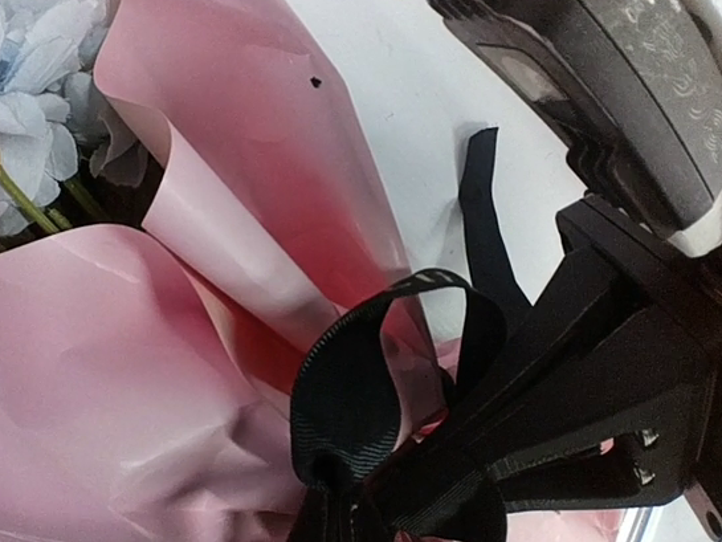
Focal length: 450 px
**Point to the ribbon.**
(351, 396)

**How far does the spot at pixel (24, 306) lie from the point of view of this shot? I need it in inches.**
2.9

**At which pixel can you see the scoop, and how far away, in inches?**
Scoop not visible

